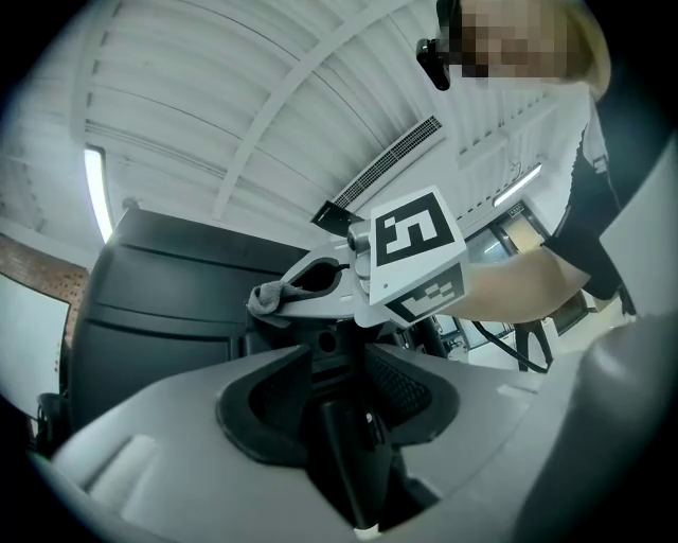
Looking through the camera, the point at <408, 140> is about 106.7cm away.
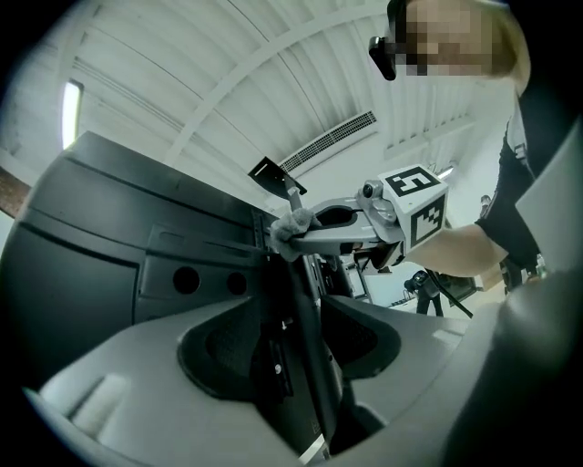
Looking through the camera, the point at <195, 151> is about 122.3cm away.
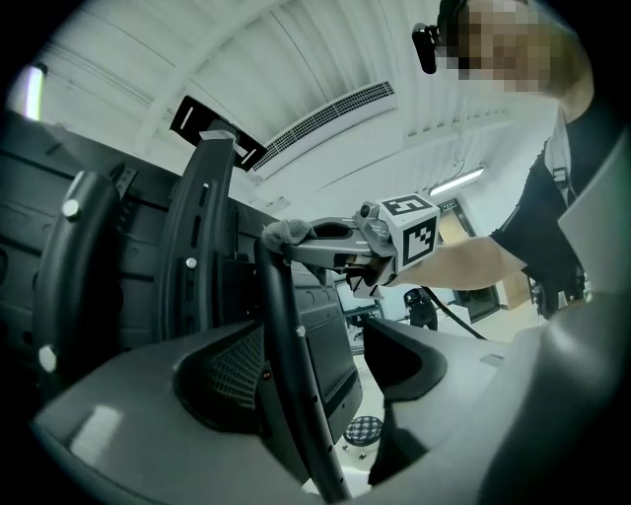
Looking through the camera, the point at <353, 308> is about 336.1cm away.
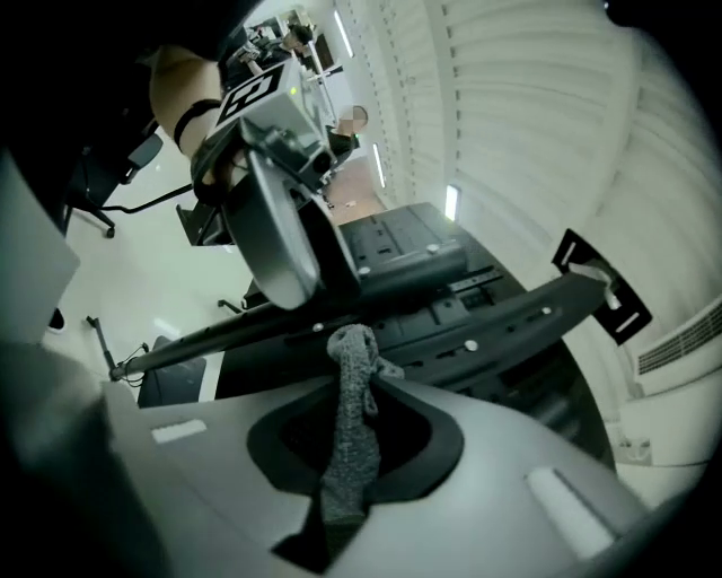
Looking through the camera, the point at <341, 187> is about 503.8cm away.
